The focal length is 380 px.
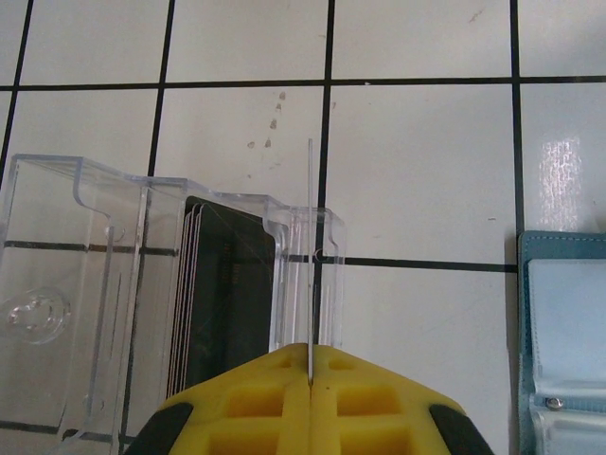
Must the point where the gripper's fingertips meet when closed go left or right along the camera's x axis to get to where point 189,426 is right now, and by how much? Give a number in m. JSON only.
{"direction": "left", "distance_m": 0.019}

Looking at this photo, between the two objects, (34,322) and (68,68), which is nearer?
(34,322)

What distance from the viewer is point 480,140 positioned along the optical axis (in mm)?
194

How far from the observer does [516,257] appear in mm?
184

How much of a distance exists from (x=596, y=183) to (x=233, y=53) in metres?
0.207

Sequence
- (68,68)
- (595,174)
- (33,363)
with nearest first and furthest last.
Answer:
(595,174)
(33,363)
(68,68)

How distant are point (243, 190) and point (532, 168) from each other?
15.1cm

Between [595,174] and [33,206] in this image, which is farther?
[33,206]

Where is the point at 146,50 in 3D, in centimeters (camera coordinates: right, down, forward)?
(-9.6, -11.0, 22.9)

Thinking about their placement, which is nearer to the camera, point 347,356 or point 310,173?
point 347,356

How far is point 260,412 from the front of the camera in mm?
72

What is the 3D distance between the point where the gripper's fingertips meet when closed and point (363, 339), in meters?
0.100

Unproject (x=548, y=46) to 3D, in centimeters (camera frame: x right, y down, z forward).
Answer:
(13.1, -9.7, 19.7)

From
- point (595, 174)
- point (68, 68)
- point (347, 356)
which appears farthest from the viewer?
point (68, 68)

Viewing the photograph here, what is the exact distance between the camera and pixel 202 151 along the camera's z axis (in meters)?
0.214

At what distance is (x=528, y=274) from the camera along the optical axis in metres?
0.177

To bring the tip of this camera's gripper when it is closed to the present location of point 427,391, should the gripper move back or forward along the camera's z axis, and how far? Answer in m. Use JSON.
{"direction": "back", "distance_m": 0.025}

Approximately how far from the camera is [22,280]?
0.710 feet

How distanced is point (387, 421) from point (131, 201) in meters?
0.197

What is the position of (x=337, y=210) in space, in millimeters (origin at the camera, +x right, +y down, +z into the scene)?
(19, -10, 199)

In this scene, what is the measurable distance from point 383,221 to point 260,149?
0.078 m

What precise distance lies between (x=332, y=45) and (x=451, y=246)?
0.428 ft

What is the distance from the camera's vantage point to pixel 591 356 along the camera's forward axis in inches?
6.55

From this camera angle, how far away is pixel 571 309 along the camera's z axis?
0.557ft

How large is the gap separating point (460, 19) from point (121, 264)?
0.766 feet

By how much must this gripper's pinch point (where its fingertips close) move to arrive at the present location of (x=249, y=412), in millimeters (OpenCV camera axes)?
(-11, 1, -22)

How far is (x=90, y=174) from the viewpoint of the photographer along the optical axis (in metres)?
0.221
